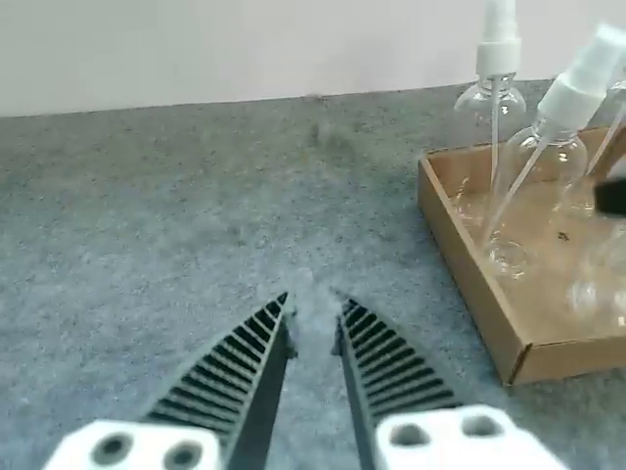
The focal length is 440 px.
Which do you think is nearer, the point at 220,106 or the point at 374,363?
the point at 374,363

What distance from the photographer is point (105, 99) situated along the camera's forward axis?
46.7 centimetres

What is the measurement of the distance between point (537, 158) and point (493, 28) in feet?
0.235

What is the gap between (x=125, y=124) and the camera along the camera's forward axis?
17.50 inches

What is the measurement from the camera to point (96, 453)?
7.2 centimetres

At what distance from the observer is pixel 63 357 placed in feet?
0.874

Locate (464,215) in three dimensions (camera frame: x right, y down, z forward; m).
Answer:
(0.108, -0.013, 0.314)

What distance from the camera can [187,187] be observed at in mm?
367

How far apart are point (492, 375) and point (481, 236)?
98 millimetres

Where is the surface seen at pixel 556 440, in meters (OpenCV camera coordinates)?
(0.116, 0.098, 0.210)

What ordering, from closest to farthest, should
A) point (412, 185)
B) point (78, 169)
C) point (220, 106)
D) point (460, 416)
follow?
point (460, 416), point (412, 185), point (78, 169), point (220, 106)

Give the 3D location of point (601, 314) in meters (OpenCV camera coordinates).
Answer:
(0.164, 0.046, 0.253)

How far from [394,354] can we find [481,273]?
14.9cm

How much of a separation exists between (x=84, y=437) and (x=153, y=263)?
0.250 m

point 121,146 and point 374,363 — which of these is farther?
point 121,146

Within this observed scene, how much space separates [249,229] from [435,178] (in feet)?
0.447

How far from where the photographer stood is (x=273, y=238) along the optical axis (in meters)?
0.319

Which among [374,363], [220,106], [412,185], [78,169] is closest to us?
[374,363]

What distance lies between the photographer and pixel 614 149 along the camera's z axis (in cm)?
31.5

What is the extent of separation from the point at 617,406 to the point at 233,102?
15.76 inches

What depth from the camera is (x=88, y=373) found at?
0.258 m

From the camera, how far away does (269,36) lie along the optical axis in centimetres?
41.7

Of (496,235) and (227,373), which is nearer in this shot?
(227,373)
